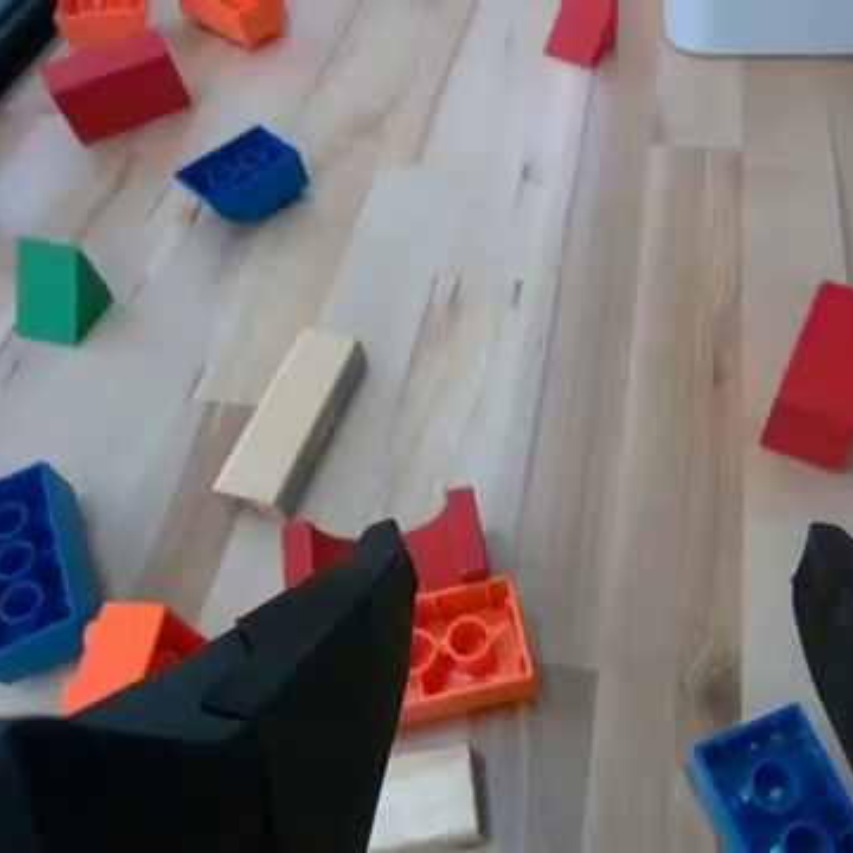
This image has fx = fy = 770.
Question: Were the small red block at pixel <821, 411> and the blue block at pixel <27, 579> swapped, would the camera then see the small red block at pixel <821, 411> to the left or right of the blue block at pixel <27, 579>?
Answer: left

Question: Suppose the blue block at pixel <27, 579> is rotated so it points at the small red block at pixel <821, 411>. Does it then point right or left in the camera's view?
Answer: right

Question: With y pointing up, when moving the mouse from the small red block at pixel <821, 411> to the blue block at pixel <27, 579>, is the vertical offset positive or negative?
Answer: negative

